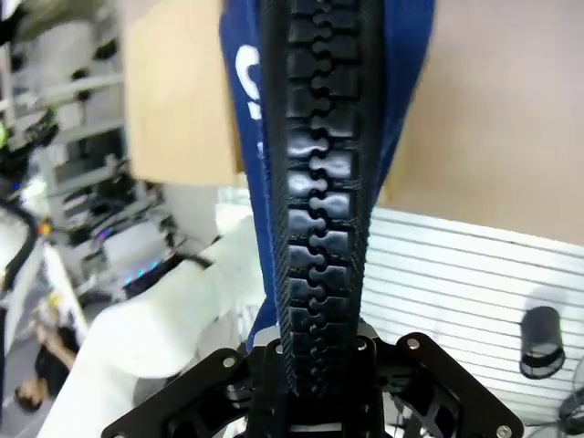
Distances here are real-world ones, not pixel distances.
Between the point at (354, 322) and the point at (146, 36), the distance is 18.1 in.
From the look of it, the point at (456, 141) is 12.3 in from the camera.
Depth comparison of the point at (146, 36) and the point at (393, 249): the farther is the point at (393, 249).
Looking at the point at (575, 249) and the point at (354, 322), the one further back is the point at (575, 249).
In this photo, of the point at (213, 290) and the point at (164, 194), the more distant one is the point at (164, 194).
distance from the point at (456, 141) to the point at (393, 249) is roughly 11.2 in
